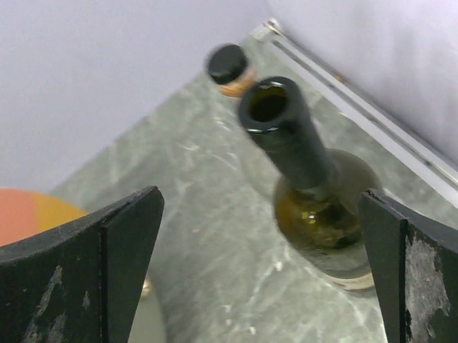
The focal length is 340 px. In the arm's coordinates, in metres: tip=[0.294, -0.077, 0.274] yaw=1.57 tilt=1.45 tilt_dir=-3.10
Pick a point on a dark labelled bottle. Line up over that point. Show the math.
Dark labelled bottle: at (328, 176)
Going straight down, the gripper lands at: (308, 249)
Error right in the image ≈ 0.024 m
Error up in the image ≈ 0.023 m
Image right, in the arm's axes = (cos(yaw), sin(yaw)) = (cos(1.57), sin(1.57)) = (0.001, 1.000)
Image up, in the arm's axes = (-sin(yaw), cos(yaw)) = (-1.000, 0.001)
Move = error right × image right + error up × image up = 0.024 × (0.001, 1.000) + 0.023 × (-1.000, 0.001) = (-0.023, 0.024) m
Goal = tip + move = (0.294, -0.077) + (-0.023, 0.024) = (0.271, -0.053) m
Length of the move = √((-0.023)² + 0.024²) = 0.033 m
Already lined up (within 0.02 m)? 0.033 ≥ 0.02, so no
